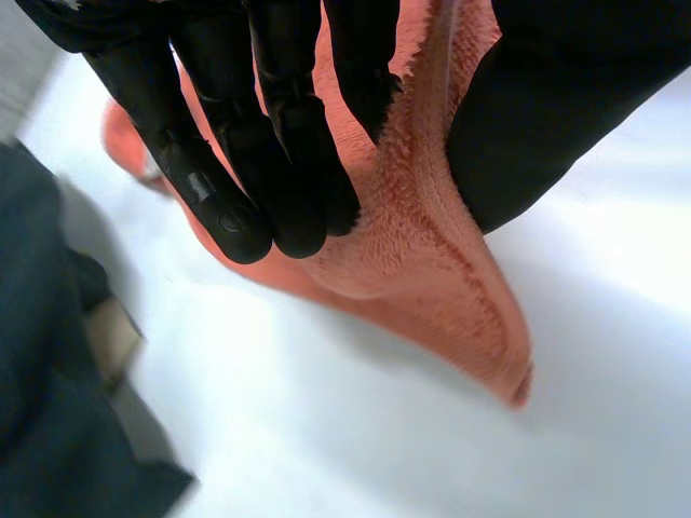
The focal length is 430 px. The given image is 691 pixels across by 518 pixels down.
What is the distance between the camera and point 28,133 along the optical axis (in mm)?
623

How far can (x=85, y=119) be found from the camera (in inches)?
21.89

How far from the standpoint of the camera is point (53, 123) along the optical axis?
598 millimetres

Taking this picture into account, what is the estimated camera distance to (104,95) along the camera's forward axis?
56.2cm

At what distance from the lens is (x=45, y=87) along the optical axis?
0.64m
